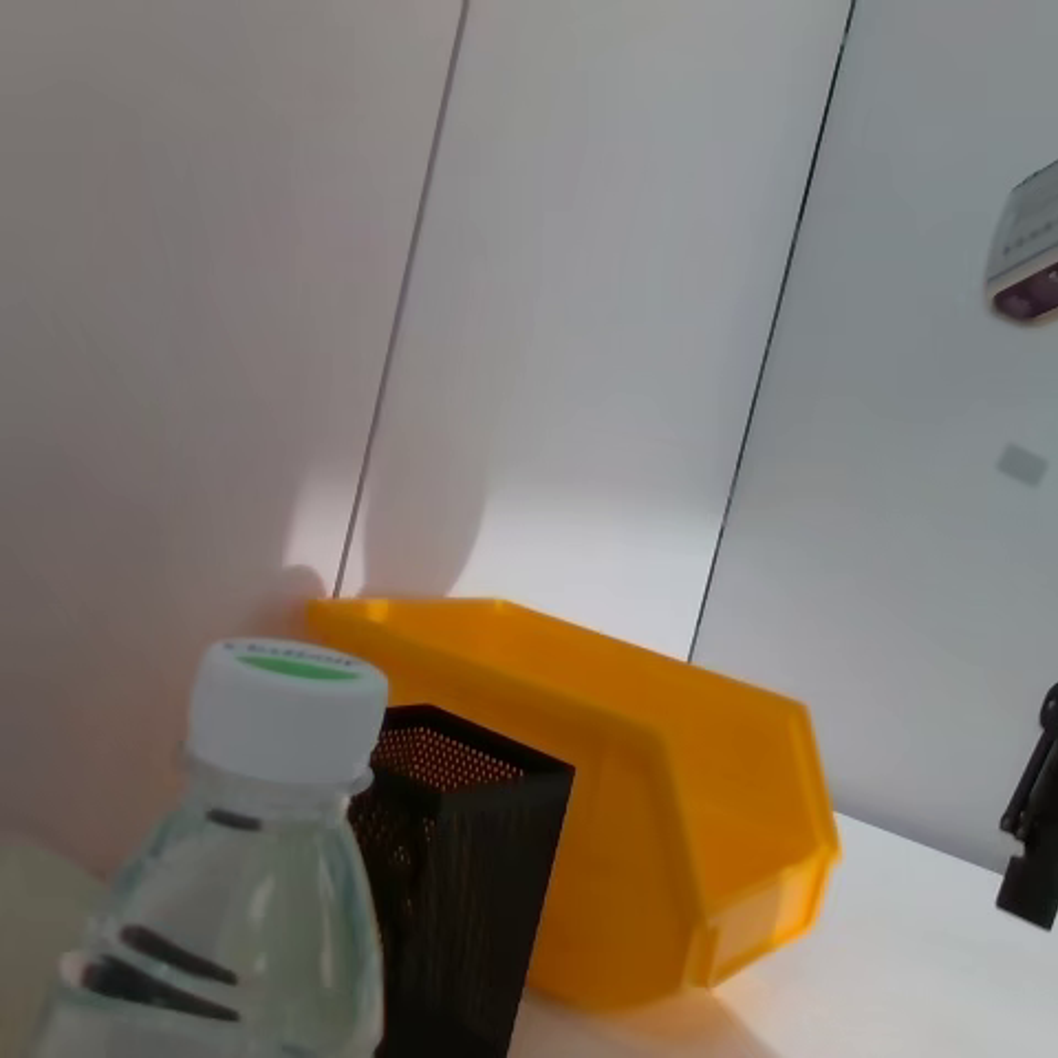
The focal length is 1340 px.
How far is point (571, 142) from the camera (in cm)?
69.2
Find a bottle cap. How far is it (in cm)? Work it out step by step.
Location: (287, 710)
Edges: (192, 693), (378, 731)
Size in pixels = √((378 - 192)² + (731 - 693)²) = 190 px
True size ≈ 3.1 cm
Distance = focal length × true size / size in pixels = 1340 × 3.1 / 190 = 21.9 cm
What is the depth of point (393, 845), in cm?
40.8
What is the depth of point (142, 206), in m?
0.477
